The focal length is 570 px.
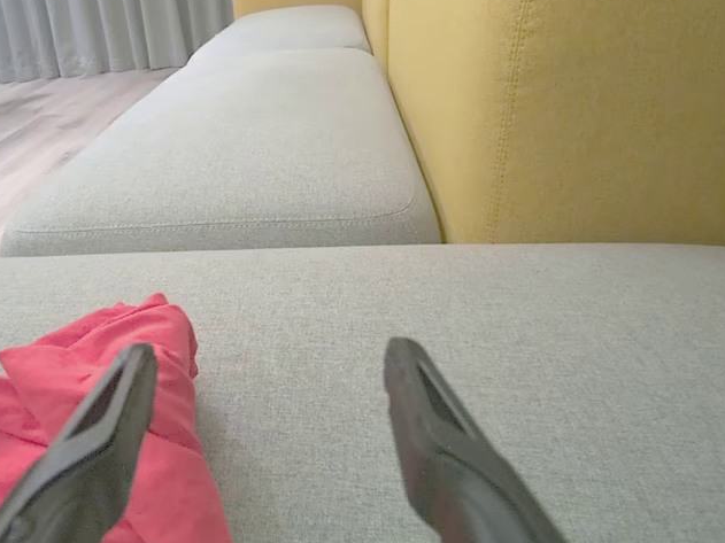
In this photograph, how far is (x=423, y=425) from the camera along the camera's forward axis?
0.293 ft

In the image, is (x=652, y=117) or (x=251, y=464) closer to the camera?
(x=251, y=464)

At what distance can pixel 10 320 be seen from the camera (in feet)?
1.247

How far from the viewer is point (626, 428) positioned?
307 millimetres

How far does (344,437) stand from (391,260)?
0.720 feet

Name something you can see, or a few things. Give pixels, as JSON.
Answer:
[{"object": "garment", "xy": [9, 475]}]

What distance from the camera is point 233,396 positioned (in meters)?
0.312

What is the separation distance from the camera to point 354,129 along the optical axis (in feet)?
2.885

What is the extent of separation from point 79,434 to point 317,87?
1.082 meters

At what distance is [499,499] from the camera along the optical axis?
76 mm

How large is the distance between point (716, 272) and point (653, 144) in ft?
0.505

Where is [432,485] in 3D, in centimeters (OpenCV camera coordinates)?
(1.0, 3.1, 8.4)

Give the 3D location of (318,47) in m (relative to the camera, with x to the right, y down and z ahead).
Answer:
(-0.127, -0.625, 1.628)

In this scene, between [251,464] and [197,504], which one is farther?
[251,464]

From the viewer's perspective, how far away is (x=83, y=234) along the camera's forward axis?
0.644 metres

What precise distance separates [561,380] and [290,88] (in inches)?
35.24

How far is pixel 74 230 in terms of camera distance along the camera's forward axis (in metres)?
0.646

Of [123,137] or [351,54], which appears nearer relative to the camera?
[123,137]
